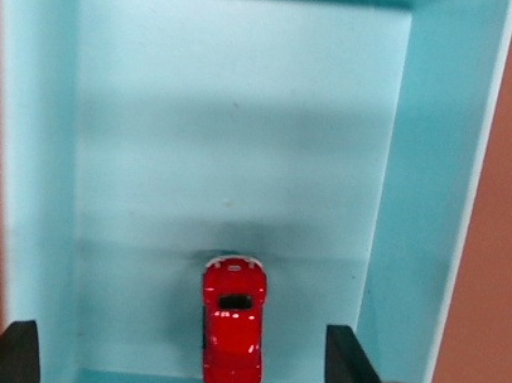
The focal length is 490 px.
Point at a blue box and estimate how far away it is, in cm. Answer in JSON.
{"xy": [39, 146], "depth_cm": 27.8}
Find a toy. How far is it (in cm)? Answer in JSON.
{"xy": [233, 324], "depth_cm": 33.9}
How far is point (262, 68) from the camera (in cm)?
32.7
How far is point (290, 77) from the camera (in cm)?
32.8
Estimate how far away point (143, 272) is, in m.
0.365
